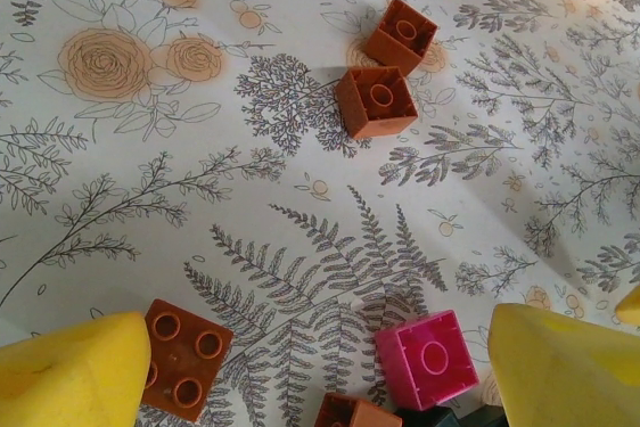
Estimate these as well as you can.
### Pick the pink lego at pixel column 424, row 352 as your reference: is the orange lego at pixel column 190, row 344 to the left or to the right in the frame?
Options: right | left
left

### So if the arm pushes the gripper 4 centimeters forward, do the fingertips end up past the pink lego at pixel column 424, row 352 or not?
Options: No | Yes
No

